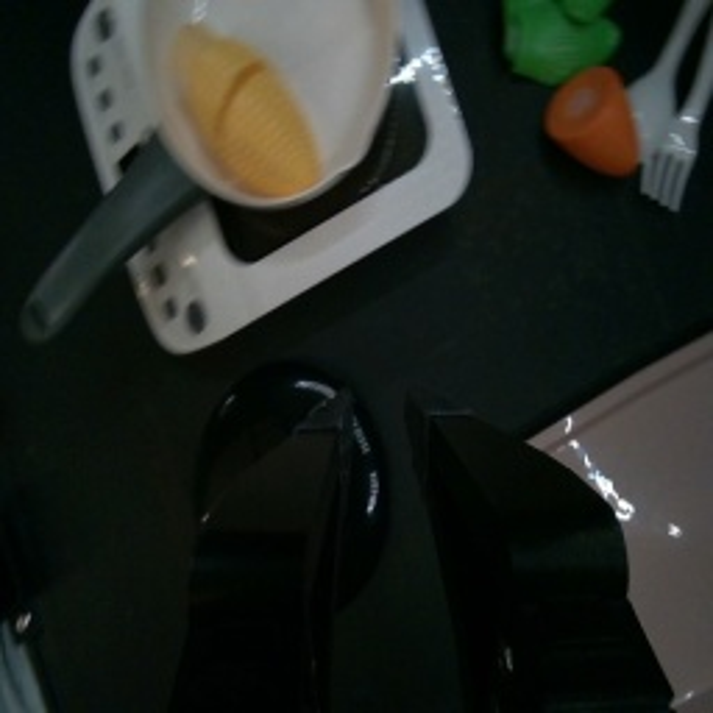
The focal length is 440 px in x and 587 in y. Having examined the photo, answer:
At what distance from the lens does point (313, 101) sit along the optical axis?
0.661 ft

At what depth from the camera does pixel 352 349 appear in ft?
0.825

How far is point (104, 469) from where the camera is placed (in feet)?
0.840

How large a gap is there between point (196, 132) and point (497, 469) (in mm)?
169

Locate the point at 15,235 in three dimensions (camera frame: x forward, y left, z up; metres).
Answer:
(0.262, 0.208, 0.054)

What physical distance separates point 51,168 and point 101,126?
0.203 feet

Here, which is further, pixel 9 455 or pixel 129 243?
pixel 9 455

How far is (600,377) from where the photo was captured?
24.3 cm

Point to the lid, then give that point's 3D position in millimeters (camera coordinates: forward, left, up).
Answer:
(260,421), at (248, 56, -29)

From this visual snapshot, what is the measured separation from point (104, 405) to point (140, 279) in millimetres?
69

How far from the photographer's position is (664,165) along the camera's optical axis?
0.776 feet

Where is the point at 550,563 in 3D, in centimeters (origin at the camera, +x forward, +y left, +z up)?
(7.1, -3.1, -2.6)

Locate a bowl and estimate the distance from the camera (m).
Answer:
[257, 98], 0.191 m

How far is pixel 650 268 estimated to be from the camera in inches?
9.58

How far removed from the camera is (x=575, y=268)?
0.245 meters

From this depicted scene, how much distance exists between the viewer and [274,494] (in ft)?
0.274

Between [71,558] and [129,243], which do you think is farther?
[71,558]

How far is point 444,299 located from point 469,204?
4.3cm
